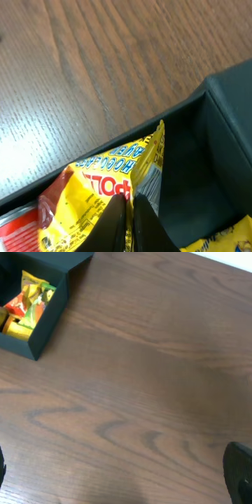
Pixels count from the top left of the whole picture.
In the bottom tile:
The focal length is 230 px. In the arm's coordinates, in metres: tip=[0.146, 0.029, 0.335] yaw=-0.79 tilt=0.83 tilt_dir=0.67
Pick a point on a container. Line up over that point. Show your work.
Container: pixel (39, 332)
Spot straight below the gripper: (87, 468)
Gap right in the picture ≈ -0.104 m
Gap up in the picture ≈ 0.240 m
Picture right, in the arm's axes = (cos(yaw), sin(yaw)) = (cos(-0.79), sin(-0.79)) = (0.704, -0.710)
Picture up, in the arm's axes = (-sin(yaw), cos(yaw)) = (0.710, 0.704)
Move = gap right * picture right + gap up * picture up = -0.104 * (0.704, -0.710) + 0.240 * (0.710, 0.704) = (0.097, 0.243) m
Target = tip + move = (0.146, 0.029) + (0.097, 0.243) = (0.243, 0.272) m
Length of the move = sqrt(0.097^2 + 0.243^2) = 0.262 m
Lined up before the move (within 0.02 m)? 0.262 >= 0.02, so no
